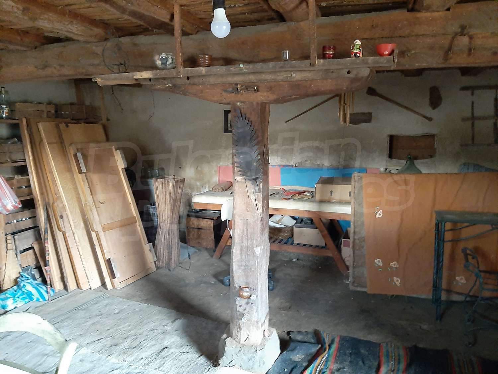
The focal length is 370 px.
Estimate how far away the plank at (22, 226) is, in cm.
371.2
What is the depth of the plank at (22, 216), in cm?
370.0
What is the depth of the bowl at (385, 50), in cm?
196.6
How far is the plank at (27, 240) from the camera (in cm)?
380.0
